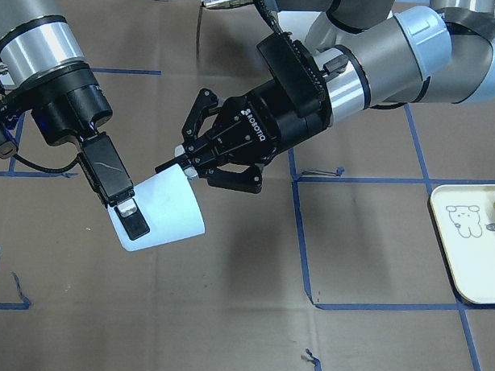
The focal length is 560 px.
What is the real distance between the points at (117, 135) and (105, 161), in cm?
50.8
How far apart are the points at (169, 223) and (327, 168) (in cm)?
50.7
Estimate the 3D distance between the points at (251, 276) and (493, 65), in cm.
44.1
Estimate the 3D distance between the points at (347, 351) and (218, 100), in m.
0.440
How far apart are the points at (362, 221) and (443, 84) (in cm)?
30.9
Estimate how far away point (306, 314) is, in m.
0.860
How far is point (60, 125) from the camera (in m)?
0.545
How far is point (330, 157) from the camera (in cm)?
100.8
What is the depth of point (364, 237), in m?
0.936
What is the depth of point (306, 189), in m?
0.977
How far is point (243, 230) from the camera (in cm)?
93.0
